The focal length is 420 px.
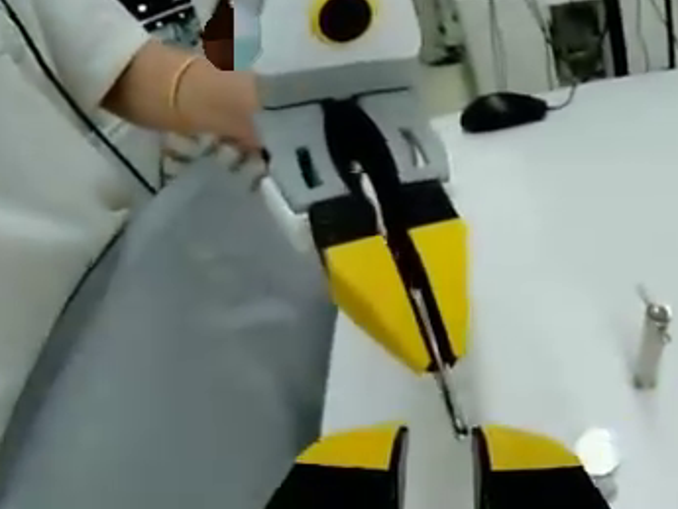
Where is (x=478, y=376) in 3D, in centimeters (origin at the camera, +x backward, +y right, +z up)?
(-23.7, 8.3, -7.6)

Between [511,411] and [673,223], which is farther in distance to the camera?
[673,223]

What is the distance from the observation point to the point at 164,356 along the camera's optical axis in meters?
0.25

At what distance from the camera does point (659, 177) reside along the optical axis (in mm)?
286

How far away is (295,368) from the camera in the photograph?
31.9 centimetres

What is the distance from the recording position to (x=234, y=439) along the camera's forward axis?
263 mm

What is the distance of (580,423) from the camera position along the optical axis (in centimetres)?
18.3

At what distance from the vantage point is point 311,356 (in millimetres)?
331

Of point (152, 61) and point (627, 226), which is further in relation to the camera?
point (152, 61)

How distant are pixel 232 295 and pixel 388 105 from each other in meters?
0.19

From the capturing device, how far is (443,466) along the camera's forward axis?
8.01 inches

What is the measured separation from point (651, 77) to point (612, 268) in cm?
39.6

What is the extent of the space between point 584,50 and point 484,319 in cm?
224.4

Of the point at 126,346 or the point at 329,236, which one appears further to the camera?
the point at 126,346

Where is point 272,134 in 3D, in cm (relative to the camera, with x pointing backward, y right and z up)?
(-17.0, -2.9, 5.0)

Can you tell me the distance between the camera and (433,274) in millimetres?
131

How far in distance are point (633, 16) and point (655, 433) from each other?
2.05 meters
